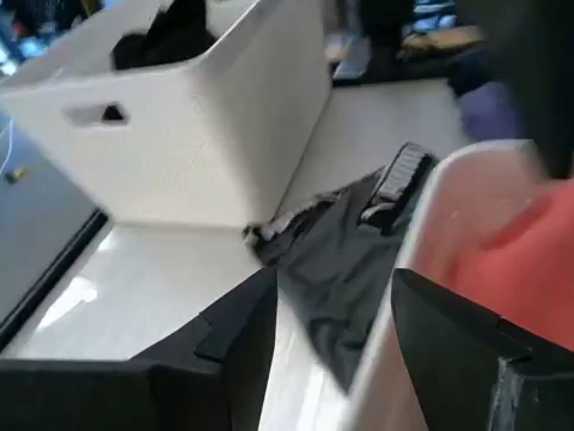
At what distance from the camera does the grey garment seen at (333, 259) appear, in inches? Approximately 15.8 inches.
What distance is the spot at (99, 169) from the camera at, in inches? Approximately 18.5 inches.
I want to know how far the spot at (330, 41) is from the camera. In inches, please. Approximately 29.7 inches.
Is the camera more than 3.1 inches away from the spot at (396, 390)? Yep.
Please determine how far apart the spot at (113, 277) and the grey garment seen at (333, 259) are. In inches, please. Approximately 11.5 inches.
What's the distance to the spot at (59, 210) from the camera position, in inches? Approximately 92.1 inches.
Depth of the spot at (372, 302) from the viewer, in inches? Approximately 14.6 inches.
